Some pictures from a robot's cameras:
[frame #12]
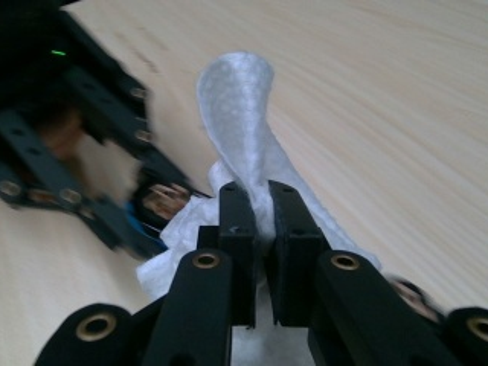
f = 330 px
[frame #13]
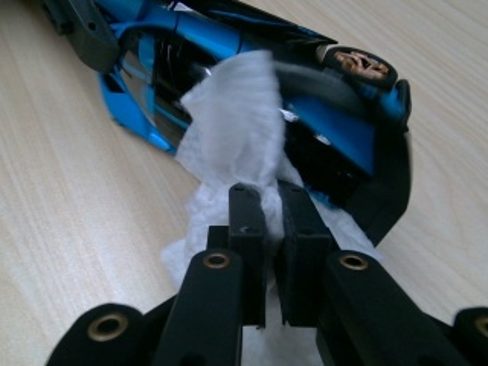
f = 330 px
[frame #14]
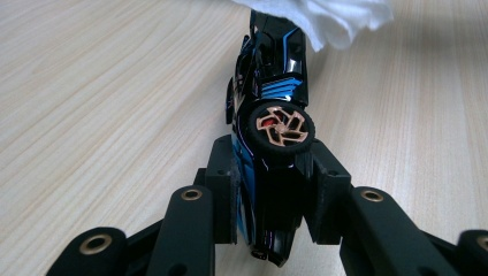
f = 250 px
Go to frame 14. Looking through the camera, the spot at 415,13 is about 10 inches away.
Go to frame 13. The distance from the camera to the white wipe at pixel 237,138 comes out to 4 inches.
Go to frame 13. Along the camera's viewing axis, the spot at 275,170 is 4 inches out.
